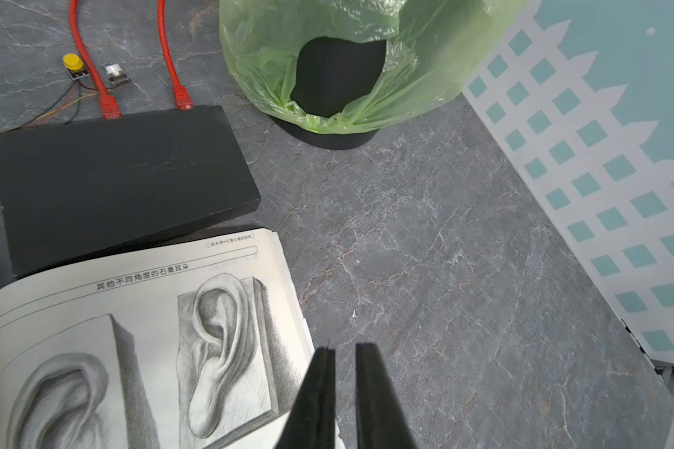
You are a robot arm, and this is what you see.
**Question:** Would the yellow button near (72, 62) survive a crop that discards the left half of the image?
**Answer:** no

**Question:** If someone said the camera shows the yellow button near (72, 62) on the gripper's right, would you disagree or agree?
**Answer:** disagree

